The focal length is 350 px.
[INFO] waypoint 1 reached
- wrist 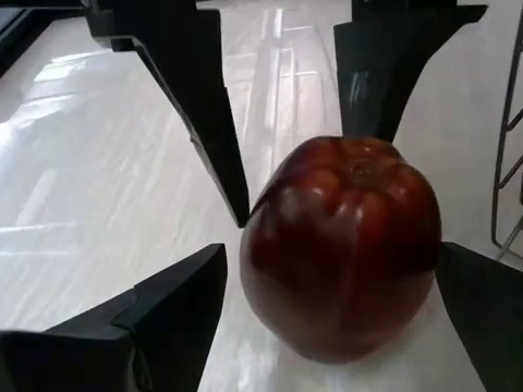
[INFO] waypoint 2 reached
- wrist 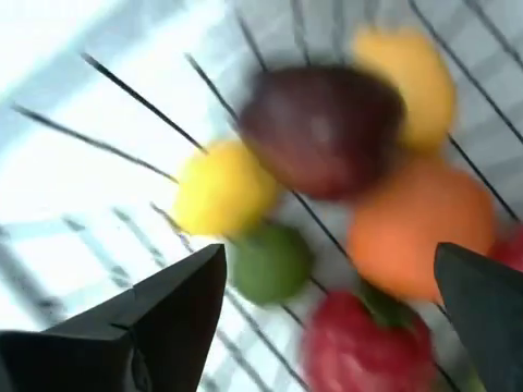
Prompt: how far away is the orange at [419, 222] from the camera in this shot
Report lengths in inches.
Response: 7.0

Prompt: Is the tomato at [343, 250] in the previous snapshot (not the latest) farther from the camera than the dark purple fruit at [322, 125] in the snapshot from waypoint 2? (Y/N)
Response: N

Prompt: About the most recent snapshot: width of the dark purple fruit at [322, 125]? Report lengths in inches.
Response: 2.9

